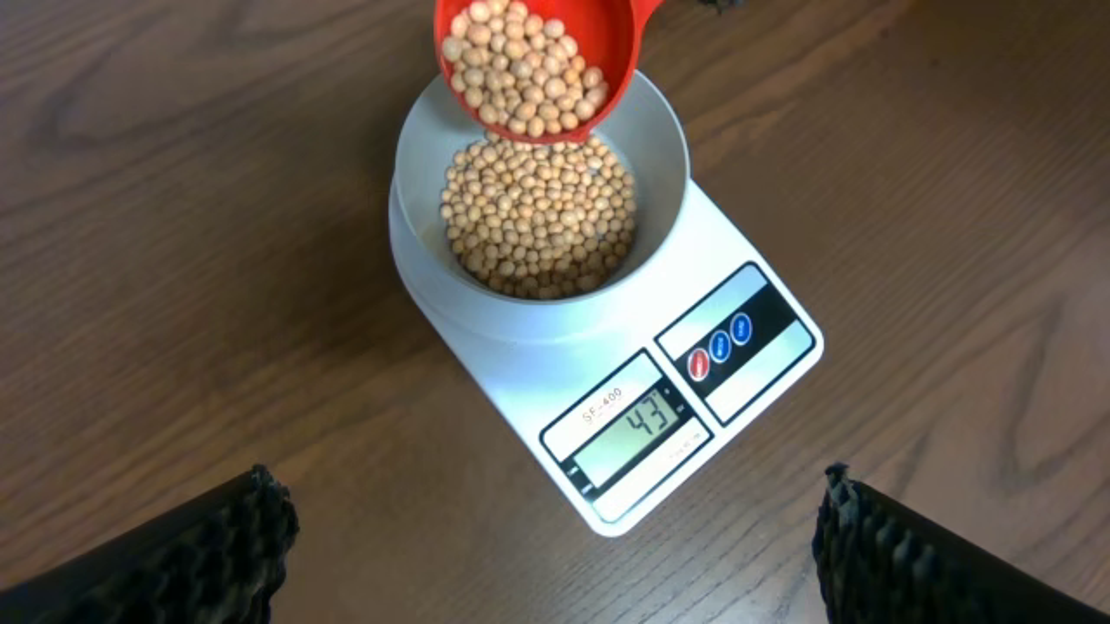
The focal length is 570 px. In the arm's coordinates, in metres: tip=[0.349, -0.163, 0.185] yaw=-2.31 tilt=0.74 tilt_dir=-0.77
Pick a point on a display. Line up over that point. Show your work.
Display: at (649, 418)
Where the gripper would land: (544, 487)
Error right in the image ≈ 0.049 m
Error up in the image ≈ 0.032 m
Image right, in the arm's axes = (cos(yaw), sin(yaw)) = (cos(-2.31), sin(-2.31)) = (-0.674, -0.739)
Image up, in the arm's axes = (-sin(yaw), cos(yaw)) = (0.739, -0.674)
Move = error right × image right + error up × image up = 0.049 × (-0.674, -0.739) + 0.032 × (0.739, -0.674) = (-0.009, -0.058) m
New position = tip + move = (0.349, -0.163) + (-0.009, -0.058) = (0.340, -0.221) m
Length of the move = √((-0.009)² + (-0.058)²) = 0.059 m
Lined up already (within 0.02 m)? 0.059 ≥ 0.02, so no
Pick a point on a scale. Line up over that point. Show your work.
Scale: at (626, 373)
Where the gripper would land: (544, 487)
Error right in the image ≈ 0.038 m
Error up in the image ≈ 0.053 m
Image right, in the arm's axes = (cos(yaw), sin(yaw)) = (cos(-2.31), sin(-2.31)) = (-0.674, -0.739)
Image up, in the arm's axes = (-sin(yaw), cos(yaw)) = (0.739, -0.674)
Move = error right × image right + error up × image up = 0.038 × (-0.674, -0.739) + 0.053 × (0.739, -0.674) = (0.014, -0.064) m
New position = tip + move = (0.349, -0.163) + (0.014, -0.064) = (0.363, -0.227) m
Length of the move = √(0.014² + (-0.064)²) = 0.066 m
Lined up already (within 0.02 m)? 0.066 ≥ 0.02, so no
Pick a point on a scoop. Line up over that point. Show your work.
Scoop: at (602, 45)
Where the gripper would land: (544, 487)
Error right in the image ≈ 0.014 m
Error up in the image ≈ 0.136 m
Image right, in the arm's axes = (cos(yaw), sin(yaw)) = (cos(-2.31), sin(-2.31)) = (-0.674, -0.739)
Image up, in the arm's axes = (-sin(yaw), cos(yaw)) = (0.739, -0.674)
Move = error right × image right + error up × image up = 0.014 × (-0.674, -0.739) + 0.136 × (0.739, -0.674) = (0.091, -0.102) m
New position = tip + move = (0.349, -0.163) + (0.091, -0.102) = (0.440, -0.265) m
Length of the move = √(0.091² + (-0.102)²) = 0.137 m
Lined up already (within 0.02 m)? 0.137 ≥ 0.02, so no
